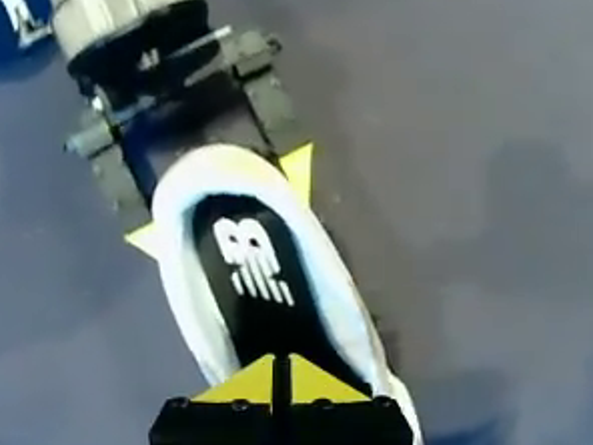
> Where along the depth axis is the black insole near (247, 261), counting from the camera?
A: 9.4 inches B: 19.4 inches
A
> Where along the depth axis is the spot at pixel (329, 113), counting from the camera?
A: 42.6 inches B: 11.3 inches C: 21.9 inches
B
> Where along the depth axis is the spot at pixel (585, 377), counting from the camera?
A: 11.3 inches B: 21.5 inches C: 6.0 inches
A
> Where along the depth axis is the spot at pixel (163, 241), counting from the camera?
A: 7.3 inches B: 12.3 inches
A
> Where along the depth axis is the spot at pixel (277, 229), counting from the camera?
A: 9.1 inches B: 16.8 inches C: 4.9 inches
A
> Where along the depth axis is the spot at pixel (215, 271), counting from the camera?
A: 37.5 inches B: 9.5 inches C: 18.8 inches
B
